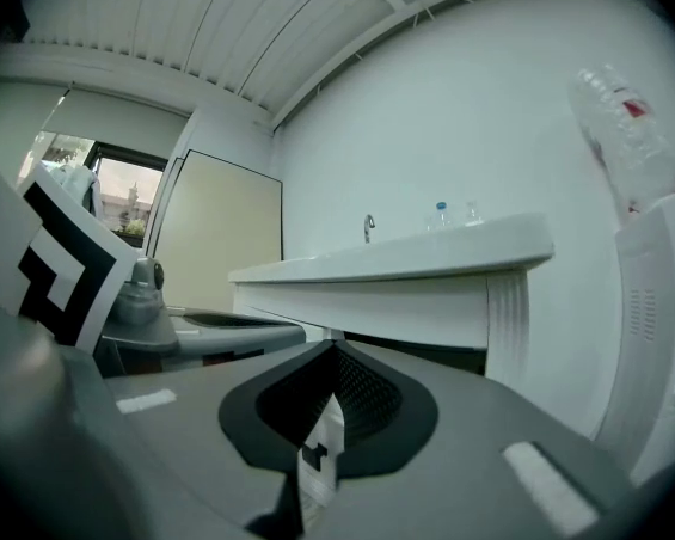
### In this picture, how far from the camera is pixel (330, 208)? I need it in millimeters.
1101

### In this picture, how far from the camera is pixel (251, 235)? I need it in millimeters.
1325

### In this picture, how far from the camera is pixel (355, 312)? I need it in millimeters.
324

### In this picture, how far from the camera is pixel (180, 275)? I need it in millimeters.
916

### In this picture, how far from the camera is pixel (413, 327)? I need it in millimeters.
249

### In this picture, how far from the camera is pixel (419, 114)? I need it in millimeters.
683

